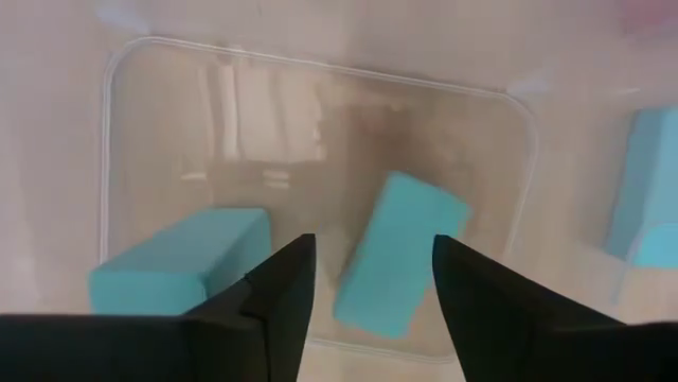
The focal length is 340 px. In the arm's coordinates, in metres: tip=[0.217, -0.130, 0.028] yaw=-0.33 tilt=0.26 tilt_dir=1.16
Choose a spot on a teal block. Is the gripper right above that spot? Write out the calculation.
Teal block: pixel (387, 281)
Going straight down, the gripper lands at: (367, 238)
Gap right in the image ≈ 0.008 m
Gap up in the image ≈ -0.017 m
Image right, in the arm's axes = (cos(yaw), sin(yaw)) = (cos(-0.33), sin(-0.33)) = (0.946, -0.324)
Image up, in the arm's axes = (-sin(yaw), cos(yaw)) = (0.324, 0.946)
Move = gap right · image right + gap up · image up = 0.008 · (0.946, -0.324) + (-0.017) · (0.324, 0.946) = (0.002, -0.019) m
Goal = tip + move = (0.217, -0.130) + (0.002, -0.019) = (0.219, -0.149) m
Length of the move = √(0.002² + (-0.019)²) = 0.019 m
Lined up (within 0.02 m)? 0.019 < 0.02, so yes
